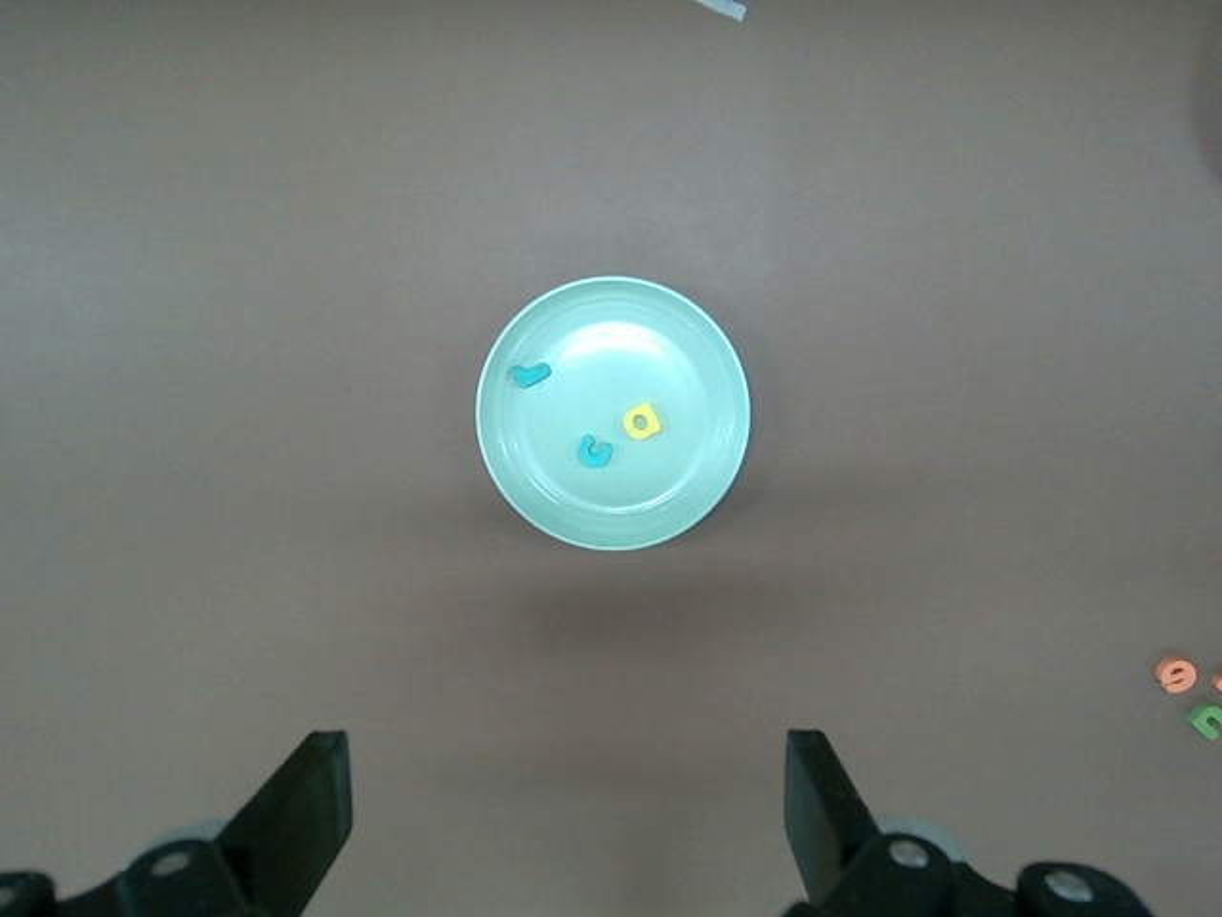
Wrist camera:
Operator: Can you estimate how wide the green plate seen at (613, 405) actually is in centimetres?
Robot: ~19.7 cm
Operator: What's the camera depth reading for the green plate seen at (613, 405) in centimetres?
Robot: ~55.3 cm
